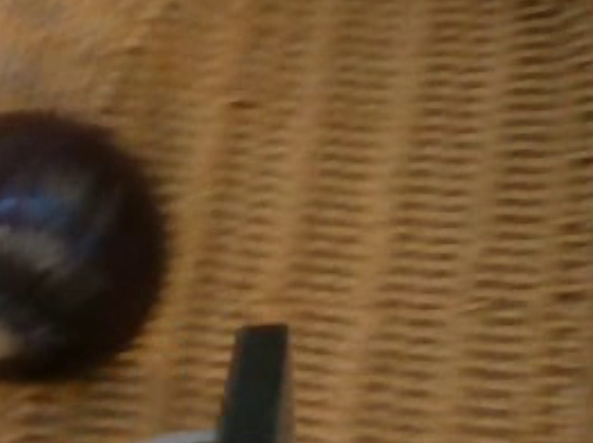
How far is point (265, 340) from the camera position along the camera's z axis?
165 millimetres

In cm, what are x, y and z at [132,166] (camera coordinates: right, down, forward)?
(-4.7, -1.6, 39.2)

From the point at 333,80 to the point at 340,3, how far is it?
2.8cm

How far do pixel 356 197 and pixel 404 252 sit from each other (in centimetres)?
2.3

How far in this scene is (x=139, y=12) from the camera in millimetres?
455

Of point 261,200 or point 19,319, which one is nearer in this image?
point 19,319

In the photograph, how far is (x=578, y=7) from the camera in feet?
1.386

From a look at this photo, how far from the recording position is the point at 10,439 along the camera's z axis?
0.421 meters

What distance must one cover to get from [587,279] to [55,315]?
15.2cm

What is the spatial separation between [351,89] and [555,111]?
6.5 centimetres

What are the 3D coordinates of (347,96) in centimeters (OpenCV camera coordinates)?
(1.6, -4.0, 43.4)

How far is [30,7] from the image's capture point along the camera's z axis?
442 mm

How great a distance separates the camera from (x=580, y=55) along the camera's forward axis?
0.419m

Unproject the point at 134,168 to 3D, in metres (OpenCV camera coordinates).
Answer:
(-0.046, -0.015, 0.393)

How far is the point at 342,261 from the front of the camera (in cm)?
41.8

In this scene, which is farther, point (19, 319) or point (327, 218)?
point (327, 218)

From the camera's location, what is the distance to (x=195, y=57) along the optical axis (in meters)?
0.452

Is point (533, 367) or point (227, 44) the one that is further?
point (227, 44)

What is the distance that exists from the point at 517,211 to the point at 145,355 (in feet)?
0.399

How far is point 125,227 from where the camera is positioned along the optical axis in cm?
38.1

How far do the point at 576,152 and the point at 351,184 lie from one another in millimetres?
69
